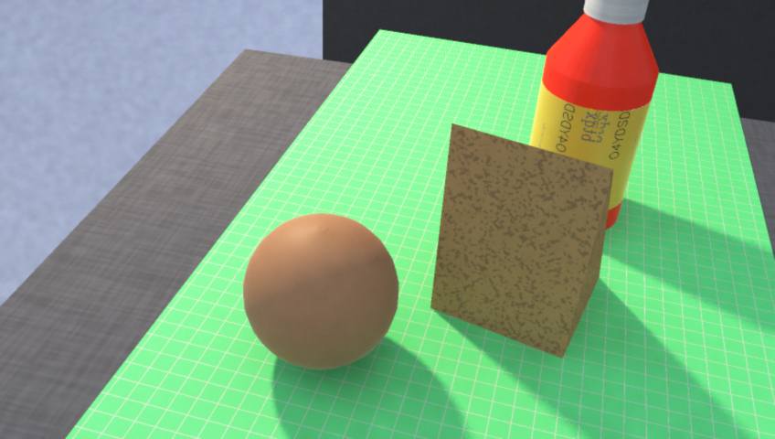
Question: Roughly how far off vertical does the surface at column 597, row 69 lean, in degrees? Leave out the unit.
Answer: 32

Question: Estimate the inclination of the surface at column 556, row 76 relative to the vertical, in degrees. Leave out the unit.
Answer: 1

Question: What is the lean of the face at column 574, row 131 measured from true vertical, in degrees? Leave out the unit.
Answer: 0

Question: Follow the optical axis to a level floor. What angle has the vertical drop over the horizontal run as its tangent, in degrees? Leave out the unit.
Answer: 36

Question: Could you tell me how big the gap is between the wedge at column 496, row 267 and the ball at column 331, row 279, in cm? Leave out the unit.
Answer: 2.5

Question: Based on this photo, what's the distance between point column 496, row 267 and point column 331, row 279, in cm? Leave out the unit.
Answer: 8.3

